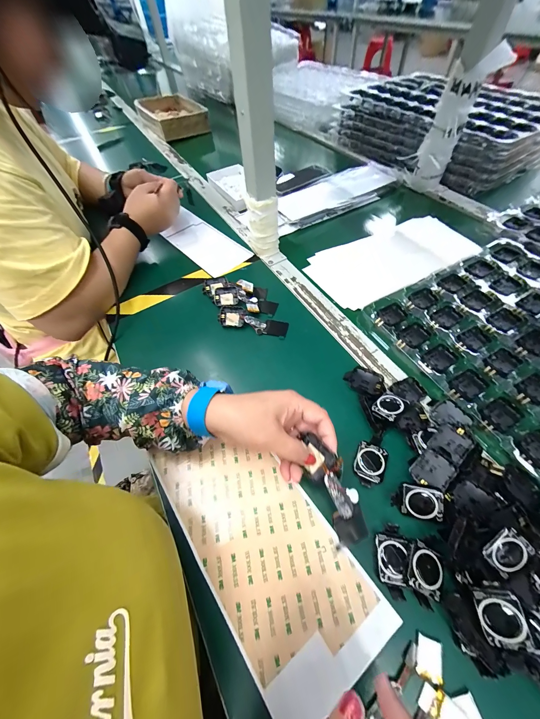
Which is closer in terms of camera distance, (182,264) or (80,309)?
(80,309)

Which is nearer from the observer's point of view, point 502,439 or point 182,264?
point 502,439

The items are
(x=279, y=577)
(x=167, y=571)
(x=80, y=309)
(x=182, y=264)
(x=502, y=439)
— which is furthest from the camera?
(x=182, y=264)

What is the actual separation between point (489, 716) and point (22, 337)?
0.821 m

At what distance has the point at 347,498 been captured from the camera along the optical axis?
0.724 feet

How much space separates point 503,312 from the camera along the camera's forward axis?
0.387 m

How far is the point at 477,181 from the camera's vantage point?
1.872ft

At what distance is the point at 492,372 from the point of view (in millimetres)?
335

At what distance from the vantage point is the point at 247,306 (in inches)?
16.56

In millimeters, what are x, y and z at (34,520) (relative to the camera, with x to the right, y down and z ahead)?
(-141, 97, 154)

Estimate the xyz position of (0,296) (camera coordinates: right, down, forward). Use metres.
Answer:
(-0.365, -0.086, 0.349)

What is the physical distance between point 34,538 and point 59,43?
58.5cm

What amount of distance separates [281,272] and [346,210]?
25.8 centimetres

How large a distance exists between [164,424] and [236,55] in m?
0.416

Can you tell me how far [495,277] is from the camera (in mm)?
423

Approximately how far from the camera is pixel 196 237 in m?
0.574

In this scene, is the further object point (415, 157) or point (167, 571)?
point (415, 157)

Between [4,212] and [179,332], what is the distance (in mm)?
277

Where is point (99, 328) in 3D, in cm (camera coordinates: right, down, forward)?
(-38.1, -6.9, 57.3)

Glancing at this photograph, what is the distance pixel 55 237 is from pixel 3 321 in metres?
0.274

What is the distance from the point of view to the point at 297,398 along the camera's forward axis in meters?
0.251

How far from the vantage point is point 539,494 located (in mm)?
257

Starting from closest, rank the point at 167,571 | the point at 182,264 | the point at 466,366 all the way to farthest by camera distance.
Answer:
the point at 167,571 → the point at 466,366 → the point at 182,264
